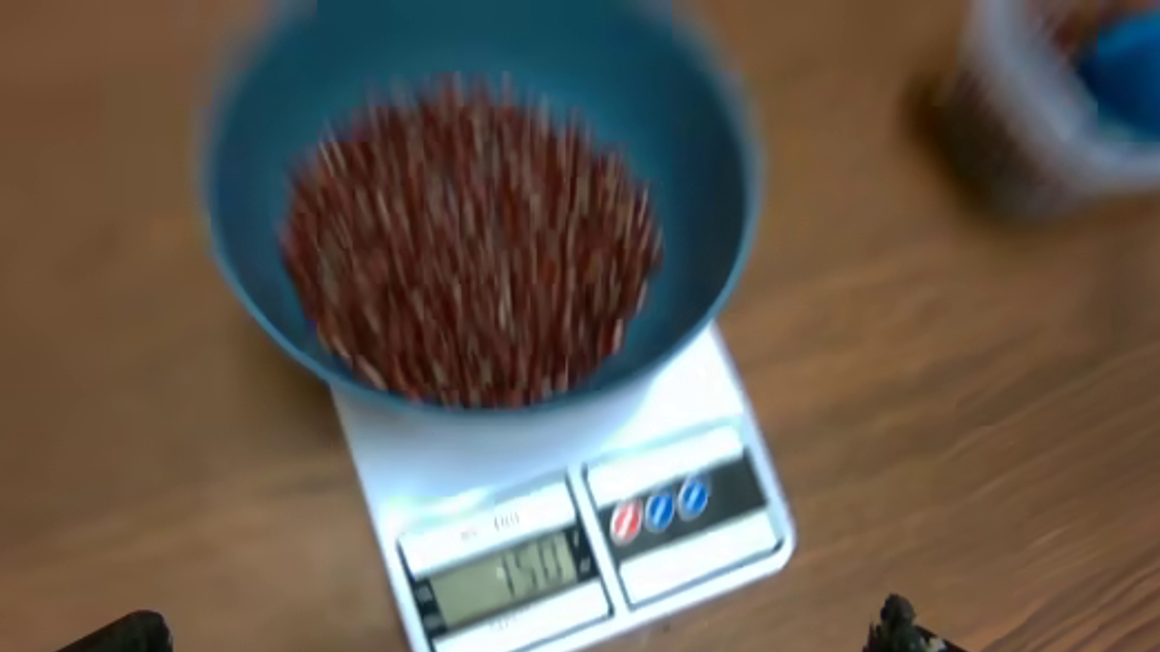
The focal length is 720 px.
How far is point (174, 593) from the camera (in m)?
0.269
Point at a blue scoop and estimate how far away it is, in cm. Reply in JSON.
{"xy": [1158, 67], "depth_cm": 30.0}
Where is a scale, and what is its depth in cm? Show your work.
Location: (571, 520)
Endpoints: (382, 549), (759, 434)
Span in the image = √((759 - 382)² + (549 - 434)²) = 394 px
True span ≈ 15.3 cm
Depth = focal length × true span / span in the image = 720 × 15.3 / 394 = 28.0 cm
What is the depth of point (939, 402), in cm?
32.3
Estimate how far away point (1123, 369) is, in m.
0.338
